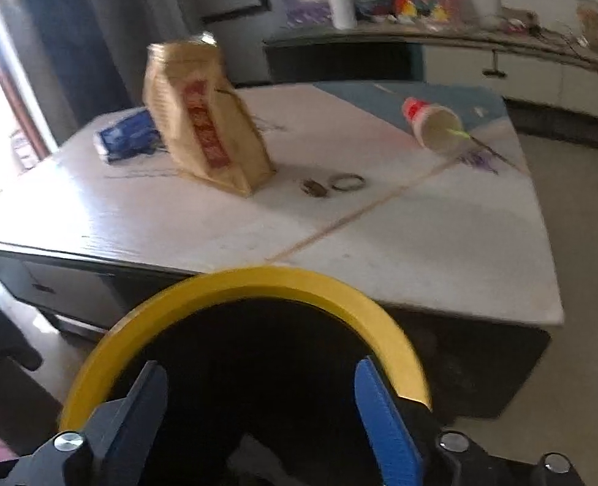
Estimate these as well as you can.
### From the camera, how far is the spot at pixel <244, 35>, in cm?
198 centimeters

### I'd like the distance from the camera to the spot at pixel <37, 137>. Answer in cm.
155 centimeters

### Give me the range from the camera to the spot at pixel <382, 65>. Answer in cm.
149 centimeters

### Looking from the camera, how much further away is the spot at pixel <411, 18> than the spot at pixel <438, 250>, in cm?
111 centimeters

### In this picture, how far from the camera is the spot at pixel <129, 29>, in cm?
169 centimeters

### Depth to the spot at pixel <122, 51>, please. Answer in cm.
170 centimeters

